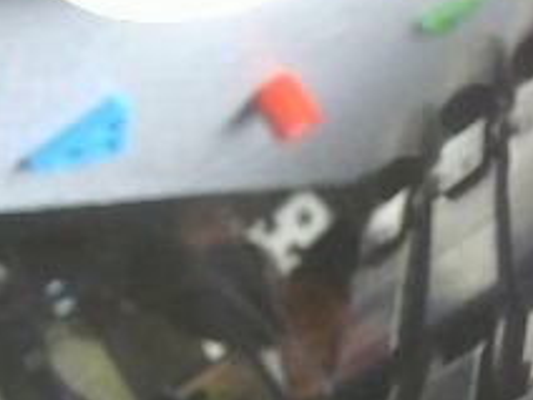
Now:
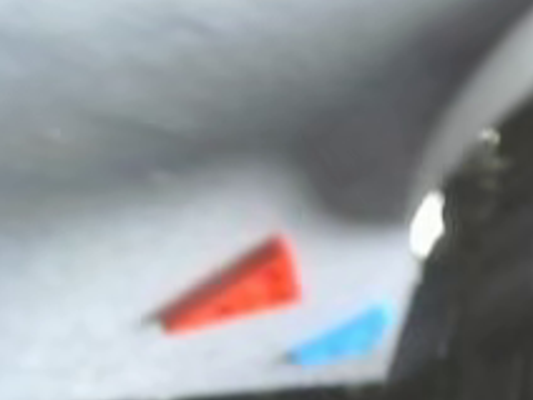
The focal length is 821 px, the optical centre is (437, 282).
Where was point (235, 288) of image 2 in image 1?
out of view
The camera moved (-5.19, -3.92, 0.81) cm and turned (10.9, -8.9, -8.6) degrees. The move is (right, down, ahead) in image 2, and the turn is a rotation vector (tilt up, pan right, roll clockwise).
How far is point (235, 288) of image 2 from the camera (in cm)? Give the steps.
Same point in image 1: out of view, so can't triangulate
Depth by eye ≈ 26.6 cm
